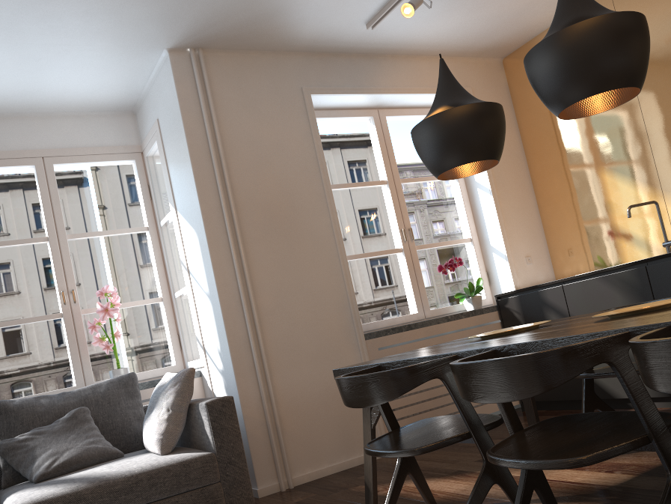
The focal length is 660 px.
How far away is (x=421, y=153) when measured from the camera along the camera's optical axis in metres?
2.93

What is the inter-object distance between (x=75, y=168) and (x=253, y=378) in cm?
2508

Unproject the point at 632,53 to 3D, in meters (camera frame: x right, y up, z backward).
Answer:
(0.96, 0.64, -2.20)

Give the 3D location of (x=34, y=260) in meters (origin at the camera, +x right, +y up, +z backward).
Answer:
(-24.77, -0.68, -53.96)

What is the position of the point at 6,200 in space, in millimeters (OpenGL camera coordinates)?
(-26997, 4219, -54118)

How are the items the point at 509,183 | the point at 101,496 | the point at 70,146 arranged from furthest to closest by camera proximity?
the point at 509,183
the point at 70,146
the point at 101,496

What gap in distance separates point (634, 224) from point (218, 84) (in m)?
3.02

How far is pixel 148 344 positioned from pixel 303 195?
50.8m

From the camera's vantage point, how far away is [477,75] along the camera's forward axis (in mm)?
5450

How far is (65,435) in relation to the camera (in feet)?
11.3

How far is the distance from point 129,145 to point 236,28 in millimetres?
1329

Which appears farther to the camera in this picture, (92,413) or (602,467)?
(92,413)

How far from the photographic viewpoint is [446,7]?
14.7ft

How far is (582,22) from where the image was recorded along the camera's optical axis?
219 centimetres

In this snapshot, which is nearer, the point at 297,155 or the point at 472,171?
the point at 472,171

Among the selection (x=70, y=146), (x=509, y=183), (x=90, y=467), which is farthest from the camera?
(x=509, y=183)

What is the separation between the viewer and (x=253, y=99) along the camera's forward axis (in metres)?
4.40

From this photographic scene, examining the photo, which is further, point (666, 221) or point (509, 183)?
point (509, 183)

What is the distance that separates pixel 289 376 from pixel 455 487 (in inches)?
52.5

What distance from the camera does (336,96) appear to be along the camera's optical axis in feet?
15.6

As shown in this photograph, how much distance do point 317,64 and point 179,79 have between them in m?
1.02

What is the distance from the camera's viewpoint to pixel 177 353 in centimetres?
472

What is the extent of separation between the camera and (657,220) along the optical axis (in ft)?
15.0
